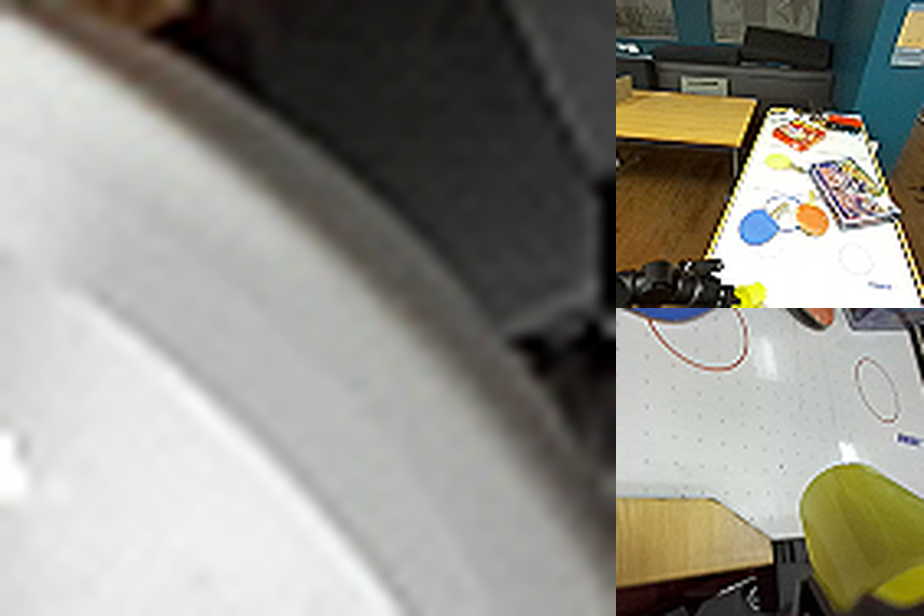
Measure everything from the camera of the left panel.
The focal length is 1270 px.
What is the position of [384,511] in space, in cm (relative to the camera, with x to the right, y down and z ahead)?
(0.7, 1.8, 11.1)

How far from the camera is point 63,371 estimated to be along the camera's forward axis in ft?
0.531

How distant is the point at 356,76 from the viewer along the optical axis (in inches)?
23.61

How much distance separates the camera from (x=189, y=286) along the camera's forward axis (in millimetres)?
107

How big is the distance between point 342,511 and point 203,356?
19mm

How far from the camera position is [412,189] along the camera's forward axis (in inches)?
22.69

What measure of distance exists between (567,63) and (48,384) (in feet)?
1.229

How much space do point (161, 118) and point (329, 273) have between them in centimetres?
1.9

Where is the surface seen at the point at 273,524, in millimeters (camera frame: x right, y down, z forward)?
(-4, 28, 163)

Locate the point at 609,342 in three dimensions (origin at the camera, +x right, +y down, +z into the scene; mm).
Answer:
(109, 12, 456)

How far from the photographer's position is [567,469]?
114 millimetres

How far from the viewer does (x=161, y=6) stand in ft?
3.098

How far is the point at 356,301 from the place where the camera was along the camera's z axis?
108 mm

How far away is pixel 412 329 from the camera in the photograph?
110mm

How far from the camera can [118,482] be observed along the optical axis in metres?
0.166

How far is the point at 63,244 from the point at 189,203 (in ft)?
0.038
